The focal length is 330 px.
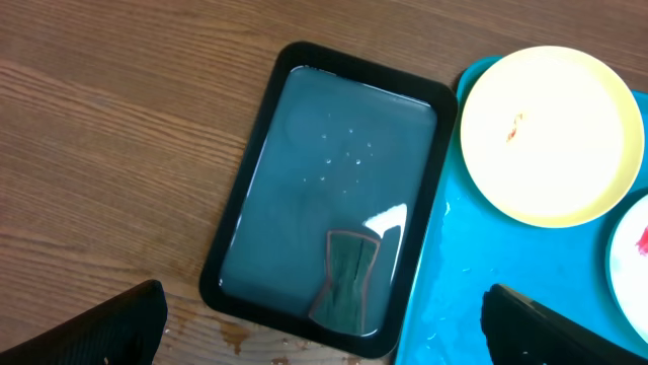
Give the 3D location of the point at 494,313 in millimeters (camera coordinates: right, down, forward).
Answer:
(46, 36, 89)

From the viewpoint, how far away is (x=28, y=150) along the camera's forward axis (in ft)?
1.134

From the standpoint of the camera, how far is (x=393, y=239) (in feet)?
1.110

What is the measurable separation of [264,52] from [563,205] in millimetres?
365

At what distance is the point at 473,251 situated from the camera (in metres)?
0.341

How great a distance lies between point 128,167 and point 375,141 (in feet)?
0.865

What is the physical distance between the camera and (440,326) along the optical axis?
330 millimetres

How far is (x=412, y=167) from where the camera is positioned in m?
0.350

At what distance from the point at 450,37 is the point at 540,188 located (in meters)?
0.196

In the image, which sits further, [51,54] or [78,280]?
[51,54]

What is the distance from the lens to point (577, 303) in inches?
13.24

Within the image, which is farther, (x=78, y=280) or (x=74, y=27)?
(x=74, y=27)

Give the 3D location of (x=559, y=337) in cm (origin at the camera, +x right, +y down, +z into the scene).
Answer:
(4.7, 3.1, 6.5)

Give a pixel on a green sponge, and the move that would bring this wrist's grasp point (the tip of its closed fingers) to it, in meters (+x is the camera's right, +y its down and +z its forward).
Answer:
(349, 279), offset (0.026, 0.063, 0.236)

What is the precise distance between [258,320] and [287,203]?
0.380 feet

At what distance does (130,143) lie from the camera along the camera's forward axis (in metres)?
0.350

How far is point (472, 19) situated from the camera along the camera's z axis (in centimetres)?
38.1
